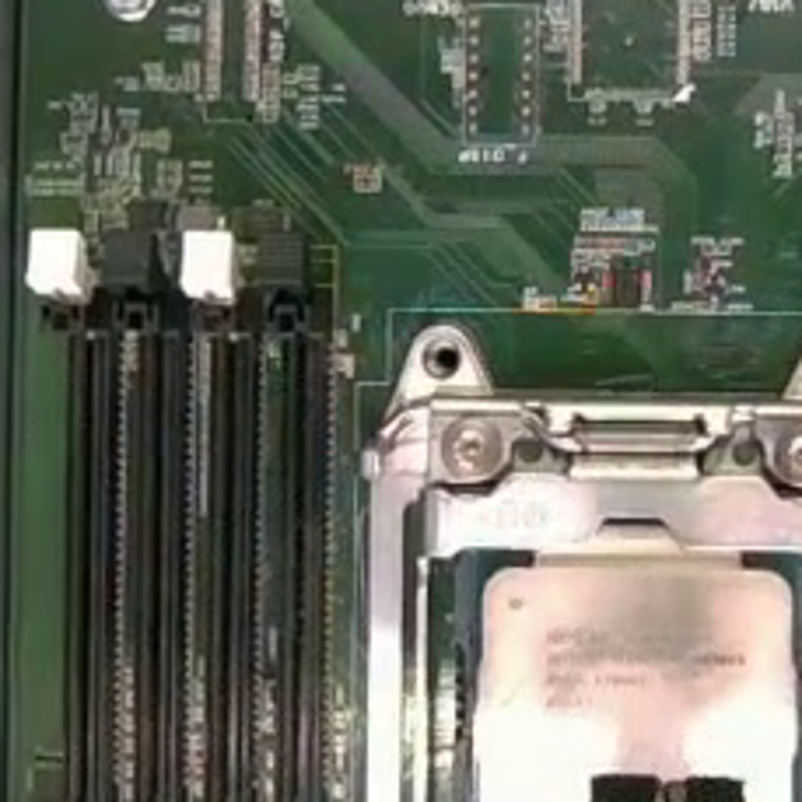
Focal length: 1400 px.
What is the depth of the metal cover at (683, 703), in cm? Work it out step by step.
Actual size ≈ 4.3 cm
Opposite edges: (478, 703), (796, 703)
Apparent size = 796 - 478 = 318 px
Distance from the camera = focal length · actual size / apparent size = 1400 · 4.3 / 318 = 18.9 cm
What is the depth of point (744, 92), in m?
0.199
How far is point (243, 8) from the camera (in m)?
0.200
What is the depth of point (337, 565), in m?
0.197
